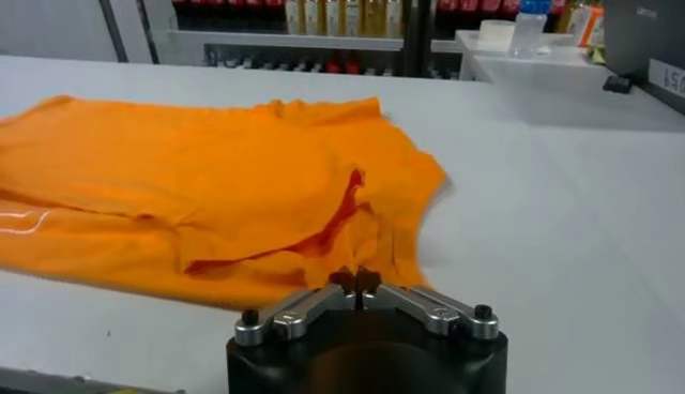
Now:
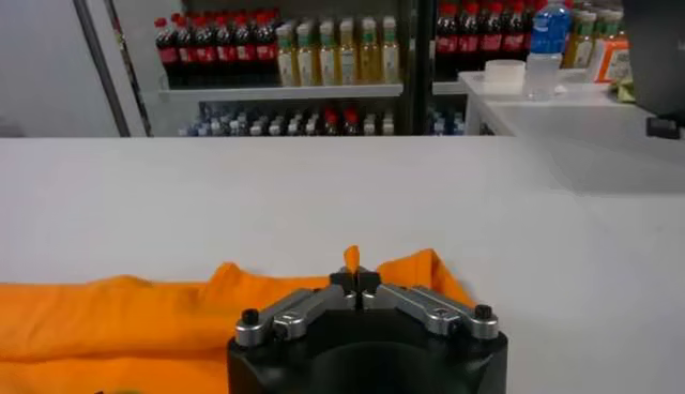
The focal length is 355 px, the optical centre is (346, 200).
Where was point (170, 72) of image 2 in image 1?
[180, 12]
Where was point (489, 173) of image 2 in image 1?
[465, 108]
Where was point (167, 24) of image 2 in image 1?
out of view
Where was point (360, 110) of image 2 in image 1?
[361, 64]
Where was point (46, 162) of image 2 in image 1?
[86, 79]
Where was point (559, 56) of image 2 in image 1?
[544, 17]
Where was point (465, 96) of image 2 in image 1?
[460, 55]
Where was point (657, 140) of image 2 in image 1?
[612, 94]
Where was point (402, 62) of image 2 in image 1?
[405, 18]
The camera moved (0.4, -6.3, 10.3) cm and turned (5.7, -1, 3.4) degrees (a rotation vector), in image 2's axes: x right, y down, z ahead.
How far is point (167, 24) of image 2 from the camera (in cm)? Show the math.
Match in image 1: out of view, so can't triangulate
Depth by eye ≈ 122.2 cm
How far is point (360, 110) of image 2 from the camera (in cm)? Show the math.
Match in image 1: (361, 64)
Lens distortion: small
With the camera's turn undone = (361, 64) rotated by (-5.7, 1, -3.4) degrees = (360, 102)
Disparity in y = 102 - 110 = -8 px, too small to triangulate
Depth by eye ≈ 140.4 cm
